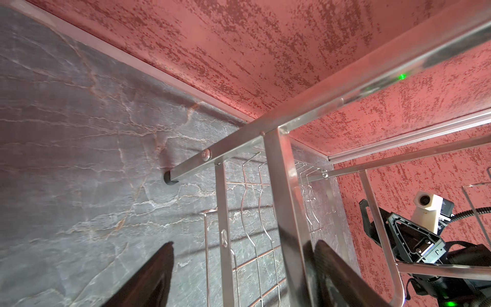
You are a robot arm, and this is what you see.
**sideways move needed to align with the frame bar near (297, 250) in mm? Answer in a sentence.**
The lateral shift required before the jaws line up with the frame bar near (297, 250) is 25 mm to the right.

